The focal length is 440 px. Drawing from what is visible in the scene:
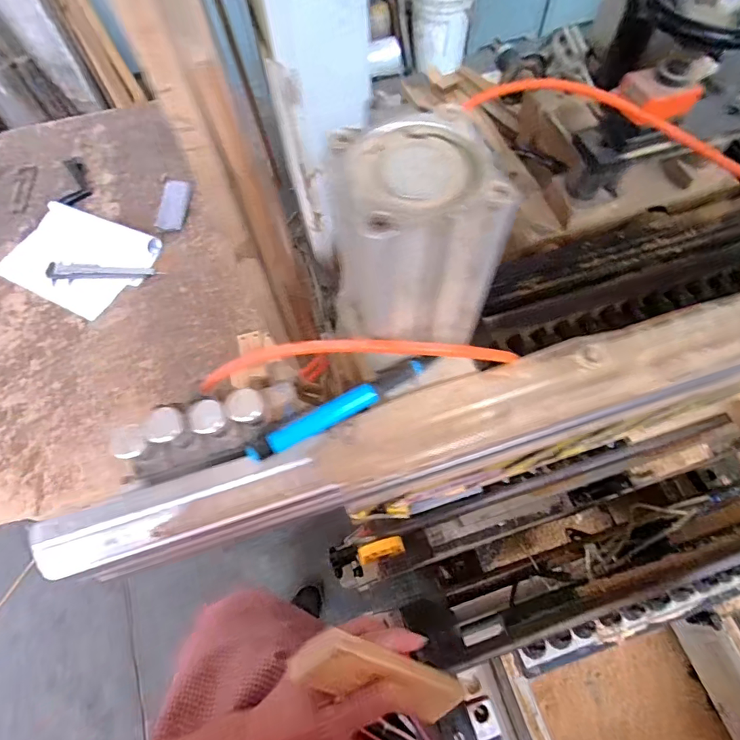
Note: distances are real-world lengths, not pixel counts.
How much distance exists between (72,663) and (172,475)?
1389mm

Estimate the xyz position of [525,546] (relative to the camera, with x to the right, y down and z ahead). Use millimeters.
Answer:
(445, 505, 1266)

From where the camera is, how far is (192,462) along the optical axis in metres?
0.252

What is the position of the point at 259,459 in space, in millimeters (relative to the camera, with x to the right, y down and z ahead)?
(-62, 50, 248)

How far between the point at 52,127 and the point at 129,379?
0.838m

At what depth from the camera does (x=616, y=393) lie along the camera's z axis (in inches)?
10.61

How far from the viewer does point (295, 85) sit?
0.592m

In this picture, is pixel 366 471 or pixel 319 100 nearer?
pixel 366 471

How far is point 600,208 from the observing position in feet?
1.778

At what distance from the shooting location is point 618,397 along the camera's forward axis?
0.884ft

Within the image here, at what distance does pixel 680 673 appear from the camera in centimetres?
112.5

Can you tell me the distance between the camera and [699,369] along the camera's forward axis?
10.78 inches

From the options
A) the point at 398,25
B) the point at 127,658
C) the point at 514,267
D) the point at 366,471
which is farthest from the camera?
the point at 398,25

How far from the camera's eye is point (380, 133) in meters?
0.191

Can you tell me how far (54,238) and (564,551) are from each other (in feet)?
4.272

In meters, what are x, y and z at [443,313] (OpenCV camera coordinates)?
(0.040, -0.031, 0.239)

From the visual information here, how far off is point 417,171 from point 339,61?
0.477 m

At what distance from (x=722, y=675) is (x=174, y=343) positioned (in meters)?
1.412

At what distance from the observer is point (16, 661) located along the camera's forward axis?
3.890ft

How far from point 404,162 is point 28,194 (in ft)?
4.293

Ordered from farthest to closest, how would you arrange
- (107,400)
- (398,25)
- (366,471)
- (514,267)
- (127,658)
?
1. (398,25)
2. (127,658)
3. (107,400)
4. (514,267)
5. (366,471)

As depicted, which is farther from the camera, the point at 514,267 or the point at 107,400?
the point at 107,400

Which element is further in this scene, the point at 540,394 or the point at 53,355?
the point at 53,355
